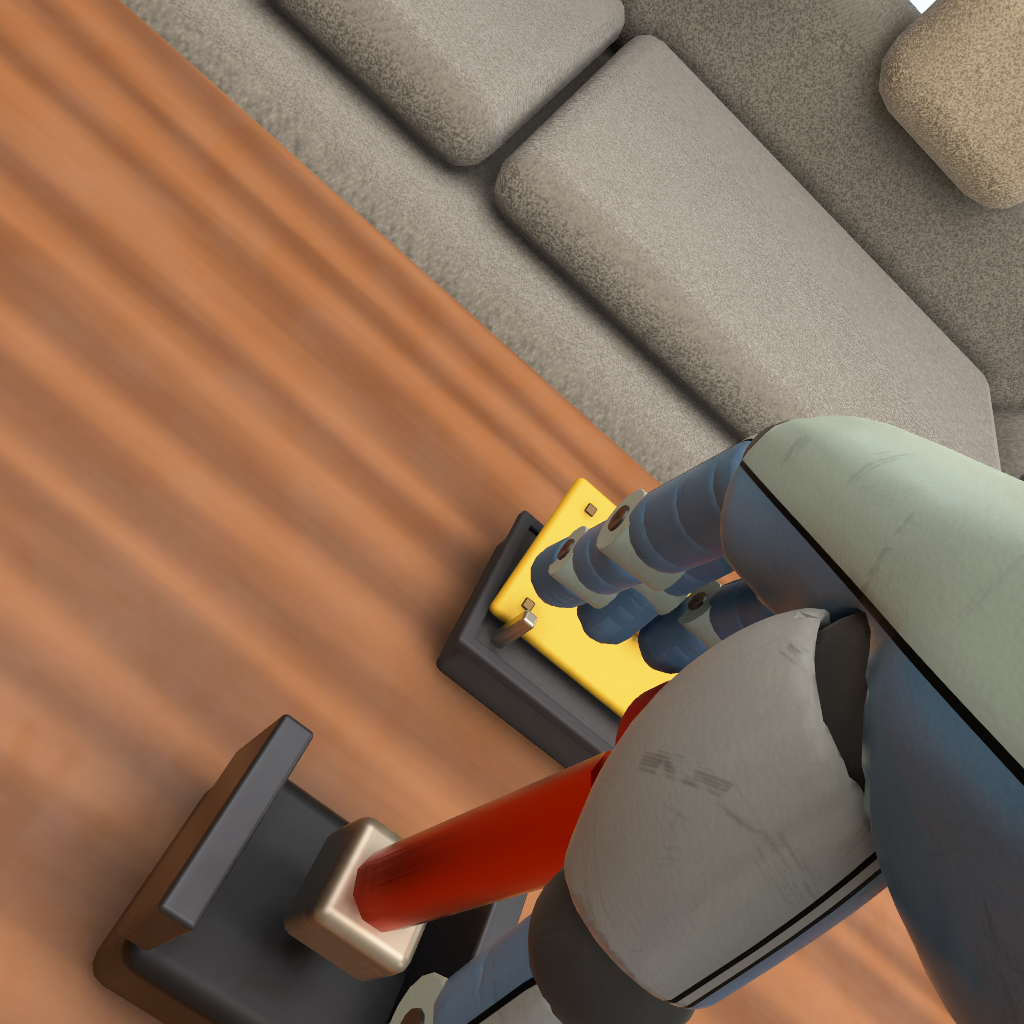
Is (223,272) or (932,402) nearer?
(223,272)

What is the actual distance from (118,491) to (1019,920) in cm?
39.7

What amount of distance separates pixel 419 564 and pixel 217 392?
13.9cm

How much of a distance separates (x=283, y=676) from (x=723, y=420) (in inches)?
44.19

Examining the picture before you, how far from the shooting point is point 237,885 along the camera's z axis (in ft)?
0.97

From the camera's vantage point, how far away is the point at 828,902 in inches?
2.90

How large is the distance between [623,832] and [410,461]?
17.16 inches

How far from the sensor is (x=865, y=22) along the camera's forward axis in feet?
5.67

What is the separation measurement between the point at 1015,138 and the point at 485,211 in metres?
1.07

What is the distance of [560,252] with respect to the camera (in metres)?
1.29

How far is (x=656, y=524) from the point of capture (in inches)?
5.45

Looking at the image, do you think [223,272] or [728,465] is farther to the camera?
[223,272]

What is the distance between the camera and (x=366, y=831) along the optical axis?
0.27 meters

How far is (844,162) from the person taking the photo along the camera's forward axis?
189.1 centimetres

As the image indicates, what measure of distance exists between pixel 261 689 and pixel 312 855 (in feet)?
0.30

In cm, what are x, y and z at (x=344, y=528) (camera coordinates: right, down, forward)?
(-8.8, 0.9, 45.4)

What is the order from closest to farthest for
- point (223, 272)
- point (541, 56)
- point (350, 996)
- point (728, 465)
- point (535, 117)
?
point (728, 465), point (350, 996), point (223, 272), point (541, 56), point (535, 117)

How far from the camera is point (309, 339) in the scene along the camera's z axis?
1.659 feet

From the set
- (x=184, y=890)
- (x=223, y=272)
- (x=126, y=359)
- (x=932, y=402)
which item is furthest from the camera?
(x=932, y=402)

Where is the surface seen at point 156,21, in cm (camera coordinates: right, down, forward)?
(-46.1, -63.6, 111.9)

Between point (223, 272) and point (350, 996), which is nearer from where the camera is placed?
point (350, 996)

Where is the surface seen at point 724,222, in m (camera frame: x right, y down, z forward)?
(0.378, -0.514, 1.533)

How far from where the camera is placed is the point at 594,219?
1.27 meters
